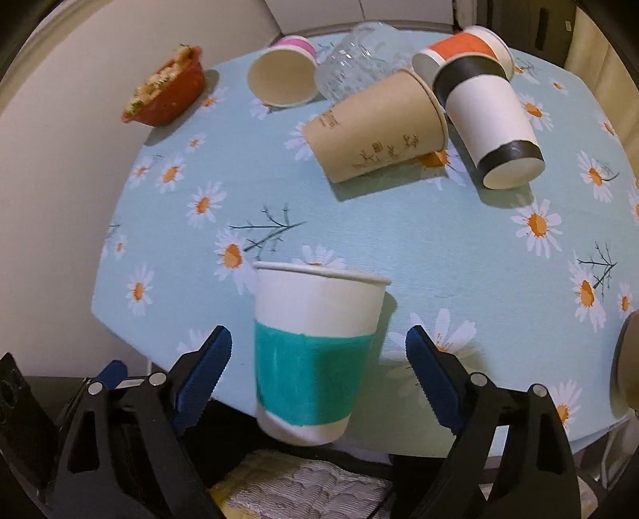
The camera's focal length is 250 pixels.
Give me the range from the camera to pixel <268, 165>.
8.4 inches.
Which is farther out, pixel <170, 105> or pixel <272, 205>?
Pixel <170, 105>.
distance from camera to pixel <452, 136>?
6.6 inches.
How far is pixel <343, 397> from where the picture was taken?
4.2 inches.
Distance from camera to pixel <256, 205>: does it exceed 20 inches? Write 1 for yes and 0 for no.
0
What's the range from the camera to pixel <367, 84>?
6.1 inches.
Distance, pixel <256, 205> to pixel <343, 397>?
6.6 inches.
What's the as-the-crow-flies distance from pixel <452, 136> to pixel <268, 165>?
6.7 inches.
